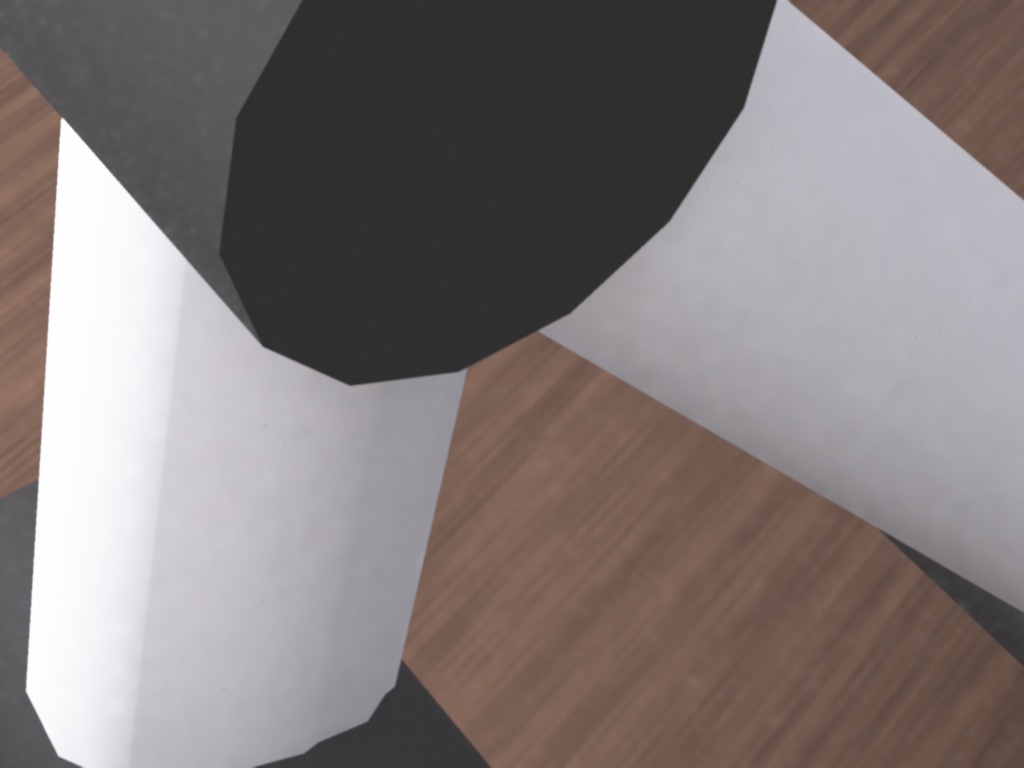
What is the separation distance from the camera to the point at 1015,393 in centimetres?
44.2

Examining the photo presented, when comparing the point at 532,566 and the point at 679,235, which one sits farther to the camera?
the point at 532,566

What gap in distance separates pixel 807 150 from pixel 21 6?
0.140 m

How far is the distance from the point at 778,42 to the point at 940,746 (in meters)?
0.299

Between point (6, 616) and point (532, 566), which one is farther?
point (532, 566)

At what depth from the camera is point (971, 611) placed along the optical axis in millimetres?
562

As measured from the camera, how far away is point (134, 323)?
36.5cm

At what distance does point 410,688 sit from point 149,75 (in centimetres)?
20.4

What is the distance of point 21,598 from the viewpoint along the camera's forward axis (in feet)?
1.530

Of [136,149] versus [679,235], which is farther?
[679,235]

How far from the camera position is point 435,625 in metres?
0.647

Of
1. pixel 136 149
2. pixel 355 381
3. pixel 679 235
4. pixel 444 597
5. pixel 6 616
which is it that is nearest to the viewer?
pixel 136 149

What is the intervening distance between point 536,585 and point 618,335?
0.896 ft

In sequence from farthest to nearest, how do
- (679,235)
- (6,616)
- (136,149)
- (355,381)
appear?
(6,616)
(679,235)
(355,381)
(136,149)

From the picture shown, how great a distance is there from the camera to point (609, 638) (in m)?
0.645

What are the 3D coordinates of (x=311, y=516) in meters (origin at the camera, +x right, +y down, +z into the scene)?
(-0.036, 0.024, 0.389)

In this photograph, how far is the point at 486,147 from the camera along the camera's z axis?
0.323 meters

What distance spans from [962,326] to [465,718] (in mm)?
249

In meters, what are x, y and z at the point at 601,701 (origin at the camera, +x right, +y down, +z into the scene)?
(0.026, 0.093, 0.629)

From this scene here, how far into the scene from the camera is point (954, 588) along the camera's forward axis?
1.844 ft

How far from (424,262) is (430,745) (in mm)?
152

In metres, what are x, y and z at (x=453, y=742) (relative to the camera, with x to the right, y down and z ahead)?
(-0.013, 0.077, 0.463)

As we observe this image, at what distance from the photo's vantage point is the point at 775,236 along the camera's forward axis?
0.385 m
